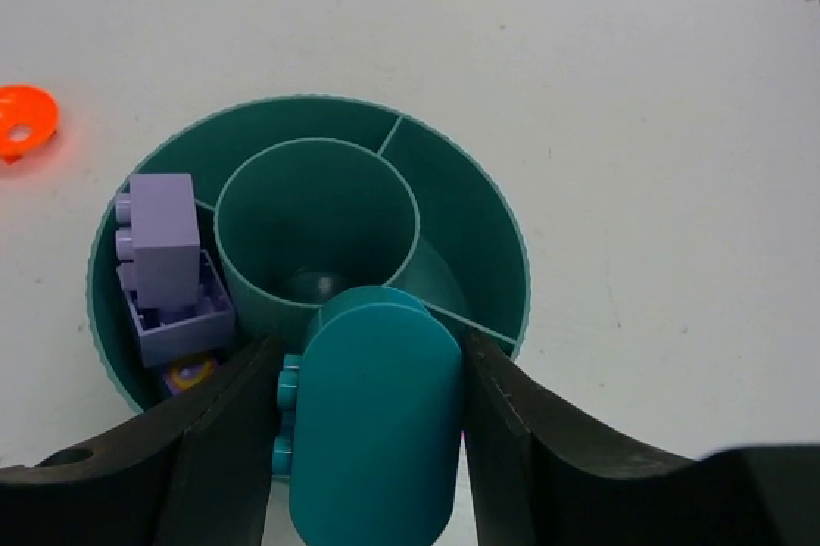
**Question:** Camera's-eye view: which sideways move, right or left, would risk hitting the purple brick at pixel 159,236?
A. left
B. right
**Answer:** A

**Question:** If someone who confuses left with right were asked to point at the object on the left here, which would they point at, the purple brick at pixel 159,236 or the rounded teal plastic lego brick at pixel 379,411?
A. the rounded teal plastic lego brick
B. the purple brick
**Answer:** A

